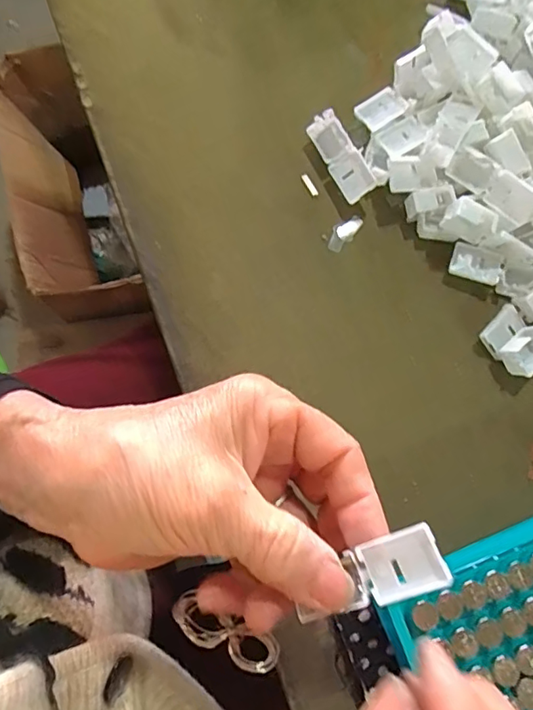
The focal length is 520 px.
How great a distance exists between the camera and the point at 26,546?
10.73 inches

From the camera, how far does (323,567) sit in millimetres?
171

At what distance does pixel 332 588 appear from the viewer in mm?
171

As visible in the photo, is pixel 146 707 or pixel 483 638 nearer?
pixel 483 638

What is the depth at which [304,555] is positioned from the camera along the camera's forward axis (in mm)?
169

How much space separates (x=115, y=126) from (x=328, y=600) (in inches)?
11.43

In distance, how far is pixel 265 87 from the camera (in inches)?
12.55

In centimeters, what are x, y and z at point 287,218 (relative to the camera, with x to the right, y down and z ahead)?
(1.2, -8.0, 30.2)

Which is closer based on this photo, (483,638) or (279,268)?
(483,638)

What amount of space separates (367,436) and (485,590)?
3.59 inches

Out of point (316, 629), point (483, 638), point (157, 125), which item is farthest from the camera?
point (157, 125)

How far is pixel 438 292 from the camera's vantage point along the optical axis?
0.298 meters

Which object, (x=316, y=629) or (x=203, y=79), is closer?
(x=316, y=629)

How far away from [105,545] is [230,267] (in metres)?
0.166

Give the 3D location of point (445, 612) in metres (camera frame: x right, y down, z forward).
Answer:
(0.077, 0.110, 0.221)

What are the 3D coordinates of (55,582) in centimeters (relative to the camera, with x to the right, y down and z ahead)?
(-10.9, 11.7, 26.6)

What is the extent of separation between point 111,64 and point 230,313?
0.183 m

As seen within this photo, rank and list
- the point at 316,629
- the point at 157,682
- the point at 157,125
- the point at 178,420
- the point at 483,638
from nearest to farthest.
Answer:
the point at 178,420 < the point at 483,638 < the point at 316,629 < the point at 157,682 < the point at 157,125

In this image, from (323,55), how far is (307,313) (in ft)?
0.564

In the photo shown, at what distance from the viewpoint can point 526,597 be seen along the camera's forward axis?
0.734 feet

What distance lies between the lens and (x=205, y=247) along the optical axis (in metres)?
0.294

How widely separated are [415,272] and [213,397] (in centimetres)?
16.5

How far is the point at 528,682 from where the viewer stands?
0.217 meters
